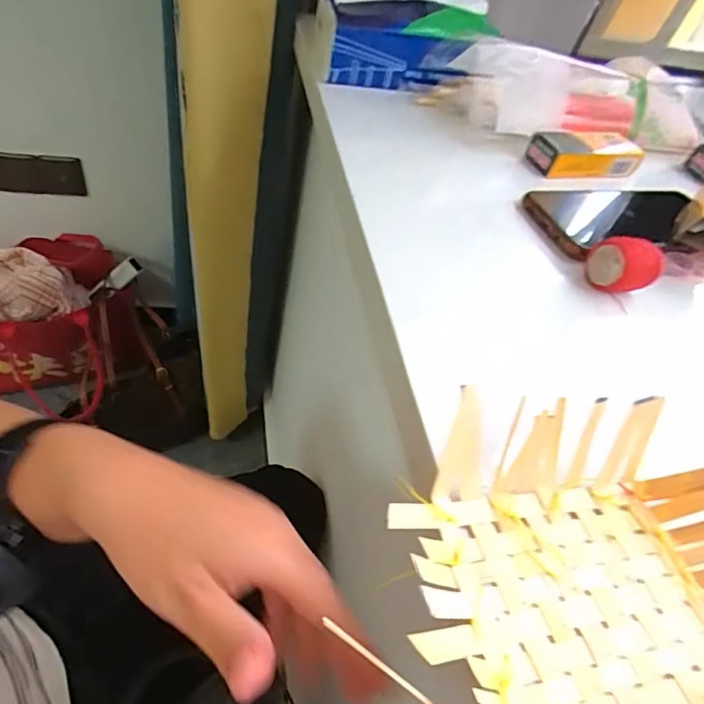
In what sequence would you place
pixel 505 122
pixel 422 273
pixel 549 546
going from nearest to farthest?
pixel 549 546 → pixel 505 122 → pixel 422 273

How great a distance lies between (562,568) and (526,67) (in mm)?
406

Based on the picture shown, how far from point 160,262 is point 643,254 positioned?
1.07 metres

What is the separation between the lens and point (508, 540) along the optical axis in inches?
8.73

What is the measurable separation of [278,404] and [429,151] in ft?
2.38

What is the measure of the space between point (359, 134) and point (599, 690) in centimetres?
52.5

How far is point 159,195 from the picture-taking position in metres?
1.02

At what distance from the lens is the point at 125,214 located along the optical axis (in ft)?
3.42

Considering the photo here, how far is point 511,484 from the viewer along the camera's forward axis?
0.24m

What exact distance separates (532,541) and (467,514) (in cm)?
3.0

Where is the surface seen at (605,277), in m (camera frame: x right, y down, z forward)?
(0.164, -0.048, 0.355)

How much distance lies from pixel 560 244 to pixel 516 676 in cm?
29.6

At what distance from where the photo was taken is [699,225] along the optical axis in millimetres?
400

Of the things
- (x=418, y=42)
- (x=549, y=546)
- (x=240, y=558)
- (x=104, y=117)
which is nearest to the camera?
(x=240, y=558)

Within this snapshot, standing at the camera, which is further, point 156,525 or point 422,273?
point 422,273

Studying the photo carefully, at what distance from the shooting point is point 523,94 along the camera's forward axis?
1.492 feet

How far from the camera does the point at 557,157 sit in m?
0.45

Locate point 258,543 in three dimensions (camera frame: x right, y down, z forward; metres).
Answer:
(-0.041, 0.083, 0.204)

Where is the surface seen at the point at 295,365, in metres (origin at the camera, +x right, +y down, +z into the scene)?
(-0.135, 0.033, 1.090)

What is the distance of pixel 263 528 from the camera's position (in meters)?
0.21

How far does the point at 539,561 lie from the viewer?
220 mm

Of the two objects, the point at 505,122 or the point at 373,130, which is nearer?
the point at 505,122

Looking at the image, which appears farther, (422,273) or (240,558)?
(422,273)
